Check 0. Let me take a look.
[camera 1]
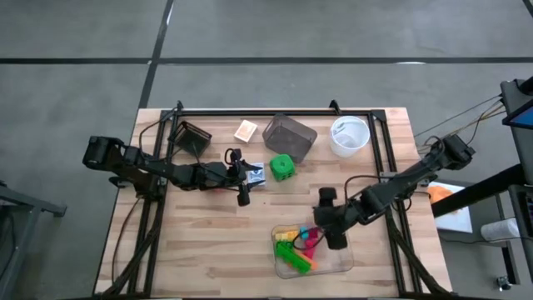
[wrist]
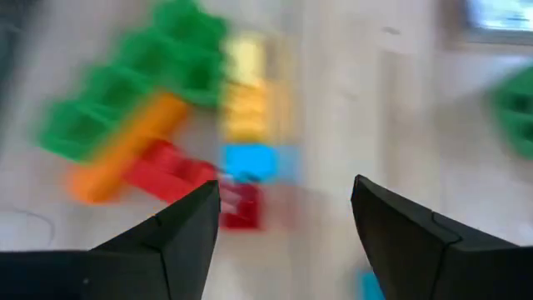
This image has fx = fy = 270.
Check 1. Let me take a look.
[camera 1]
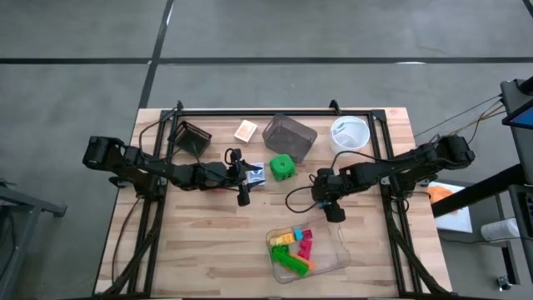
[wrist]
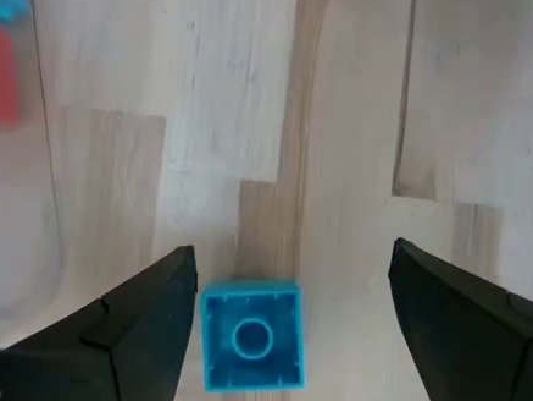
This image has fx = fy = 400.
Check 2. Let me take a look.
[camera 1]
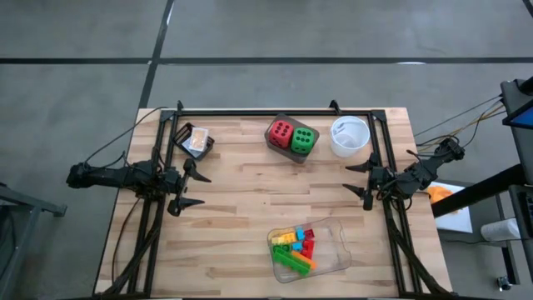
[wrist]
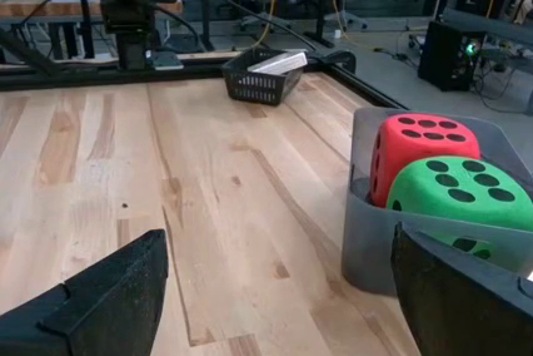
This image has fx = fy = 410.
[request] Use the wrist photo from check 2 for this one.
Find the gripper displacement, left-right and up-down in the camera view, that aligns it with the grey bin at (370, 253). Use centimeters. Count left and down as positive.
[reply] (-7.8, +9.9)
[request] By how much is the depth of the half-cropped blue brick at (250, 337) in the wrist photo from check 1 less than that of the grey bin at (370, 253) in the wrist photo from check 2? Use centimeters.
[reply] 16.6
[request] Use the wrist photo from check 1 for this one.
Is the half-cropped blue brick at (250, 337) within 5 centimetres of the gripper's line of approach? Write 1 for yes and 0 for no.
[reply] 1
